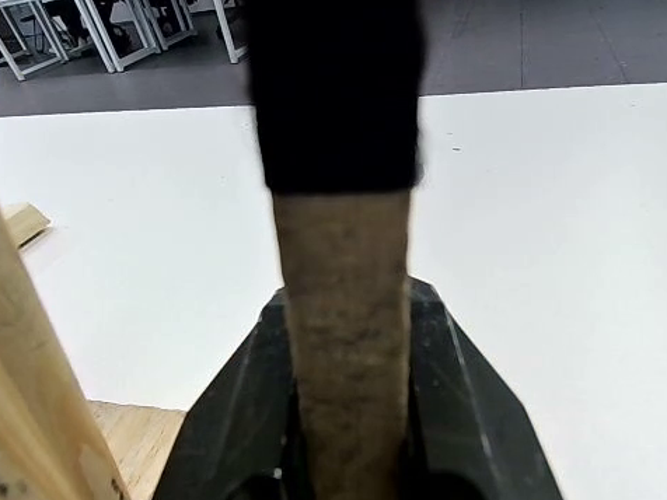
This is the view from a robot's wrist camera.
Query: What's the depth of the point at x=648, y=167 in this frame in centimeters? Digits only.
Result: 22.7
Query: Depth of the point at x=460, y=346 from the viewer in centimeters? Digits only.
Result: 6.7
Query: checking depth order, the point at x=603, y=149 or the point at x=544, y=388 nearer the camera?
Result: point at x=544, y=388
Query: Compared to the point at x=659, y=346, how much farther from the lens is the point at x=128, y=209 in centimeters? Digits only.
Result: 15.4
Query: Looking at this photo, what's the depth of the point at x=597, y=231 in centimeters? Digits only.
Result: 19.7
Query: Give the 3D distance separating the point at x=603, y=149 and the point at x=597, y=231. Answer in centimeters. Digits only.
Result: 8.2
